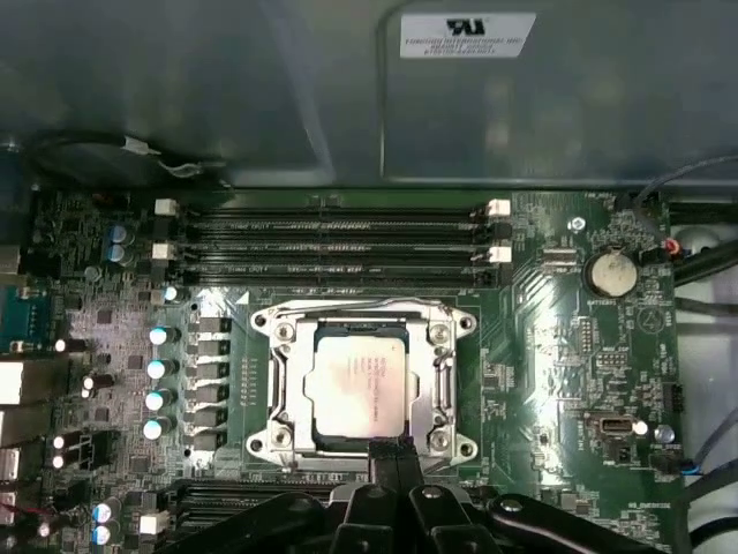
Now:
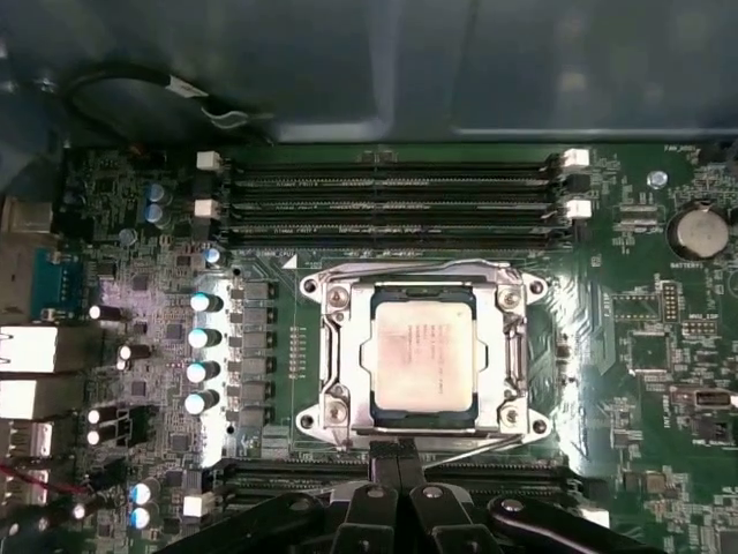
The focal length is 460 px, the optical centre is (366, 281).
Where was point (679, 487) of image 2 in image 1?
[591, 503]
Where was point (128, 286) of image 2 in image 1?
[93, 319]
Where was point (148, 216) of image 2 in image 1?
[111, 256]
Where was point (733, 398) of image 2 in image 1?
[634, 425]
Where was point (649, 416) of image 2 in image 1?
[565, 439]
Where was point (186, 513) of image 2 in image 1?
[142, 530]
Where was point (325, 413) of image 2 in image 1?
[272, 438]
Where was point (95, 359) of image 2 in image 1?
[61, 387]
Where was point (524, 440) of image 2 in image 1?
[451, 462]
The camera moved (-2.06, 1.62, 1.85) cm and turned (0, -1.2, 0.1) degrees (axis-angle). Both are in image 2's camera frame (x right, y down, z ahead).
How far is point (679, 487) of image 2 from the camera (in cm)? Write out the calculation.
Match in image 1: (591, 503)
Lens distortion: small
With the camera's turn undone = (591, 503) rotated by (0, 1.2, -0.1) degrees = (603, 505)
Parallax in x = 603 - 679 = -76 px
Pixels from centre = 603 - 366 = 237 px
Depth = (focal length * move right - pixels from centre * move ahead) / parallax = (460 * (-2.06) - 237 * 1.85) / (-76) = (-947.6 - 438.45) / (-76) = -1386.05 / (-76) = 18.2 cm
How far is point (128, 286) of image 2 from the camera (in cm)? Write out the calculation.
Match in image 1: (93, 319)
Lens distortion: small
With the camera's turn undone = (93, 319) rotated by (0, 1.2, -0.1) degrees = (106, 319)
Parallax in y = 319 - 286 = 33 px
Pixels from centre = 319 - 281 = 38 px
Depth = (focal length * move down - pixels from centre * move ahead) / parallax = (460 * 1.62 - 38 * 1.85) / 33 = (745.2 - 70.3) / 33 = 674.9 / 33 = 20.5 cm
